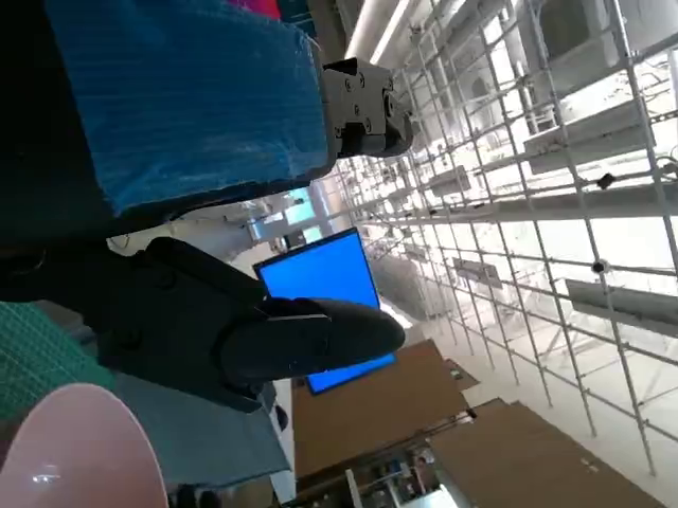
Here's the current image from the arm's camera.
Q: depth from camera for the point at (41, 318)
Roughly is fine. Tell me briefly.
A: That's 44 cm.
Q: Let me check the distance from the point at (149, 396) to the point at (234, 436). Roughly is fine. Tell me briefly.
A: That's roughly 24 cm.
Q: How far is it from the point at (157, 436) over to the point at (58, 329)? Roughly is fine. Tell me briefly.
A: I'd say 74 cm.
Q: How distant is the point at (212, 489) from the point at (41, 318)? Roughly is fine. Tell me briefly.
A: 86 cm or so.
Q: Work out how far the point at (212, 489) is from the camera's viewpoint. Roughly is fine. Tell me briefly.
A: Around 110 cm.
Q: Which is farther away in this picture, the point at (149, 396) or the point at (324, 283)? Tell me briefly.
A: That would be the point at (324, 283).
